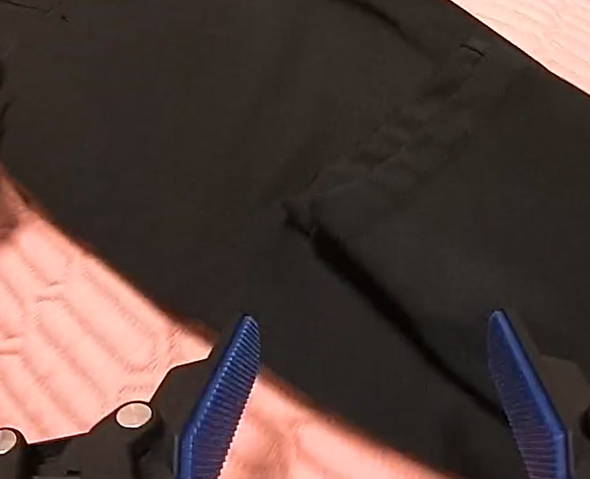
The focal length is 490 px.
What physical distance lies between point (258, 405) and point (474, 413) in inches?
4.00

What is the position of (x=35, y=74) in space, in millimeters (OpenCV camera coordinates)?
(-214, -124, 340)

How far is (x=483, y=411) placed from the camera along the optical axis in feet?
0.67

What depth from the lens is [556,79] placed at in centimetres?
27.6

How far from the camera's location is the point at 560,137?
0.832ft

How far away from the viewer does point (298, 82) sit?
0.30 meters

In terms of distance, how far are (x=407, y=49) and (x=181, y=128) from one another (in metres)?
0.16

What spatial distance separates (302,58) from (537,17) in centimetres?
20.7

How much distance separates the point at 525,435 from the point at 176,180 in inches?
9.40

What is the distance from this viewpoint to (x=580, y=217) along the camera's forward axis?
0.23m

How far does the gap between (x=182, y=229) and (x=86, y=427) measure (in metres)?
0.12

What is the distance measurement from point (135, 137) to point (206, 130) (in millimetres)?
49

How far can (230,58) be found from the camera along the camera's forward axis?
1.039ft

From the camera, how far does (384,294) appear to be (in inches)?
9.10

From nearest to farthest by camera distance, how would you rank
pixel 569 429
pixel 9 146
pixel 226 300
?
pixel 569 429 → pixel 226 300 → pixel 9 146

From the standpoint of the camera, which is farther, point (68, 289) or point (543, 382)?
point (68, 289)

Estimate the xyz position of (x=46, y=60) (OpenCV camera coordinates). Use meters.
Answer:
(-0.209, -0.138, 0.345)

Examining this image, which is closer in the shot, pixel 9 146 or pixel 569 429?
pixel 569 429

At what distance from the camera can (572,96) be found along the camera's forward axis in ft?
0.87

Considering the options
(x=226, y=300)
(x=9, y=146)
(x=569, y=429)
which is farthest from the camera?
(x=9, y=146)

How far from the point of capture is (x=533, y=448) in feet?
0.27

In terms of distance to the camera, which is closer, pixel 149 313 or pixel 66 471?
pixel 66 471

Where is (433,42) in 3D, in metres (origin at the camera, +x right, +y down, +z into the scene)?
(0.091, -0.132, 0.300)
